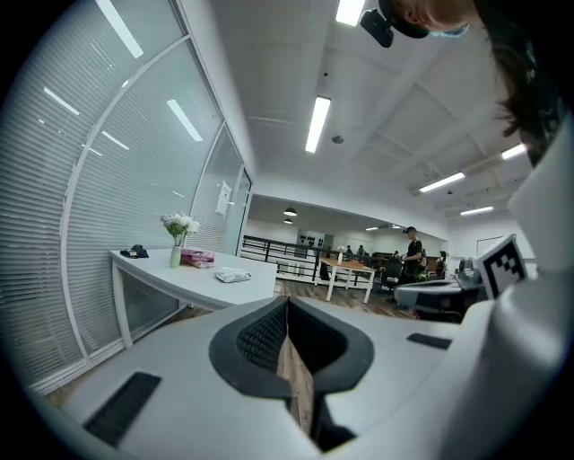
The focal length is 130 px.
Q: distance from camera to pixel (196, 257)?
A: approx. 75 cm
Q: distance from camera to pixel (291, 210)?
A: approx. 449 cm
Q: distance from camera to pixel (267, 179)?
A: approx. 352 cm
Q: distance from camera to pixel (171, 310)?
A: approx. 106 cm
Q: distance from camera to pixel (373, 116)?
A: approx. 193 cm
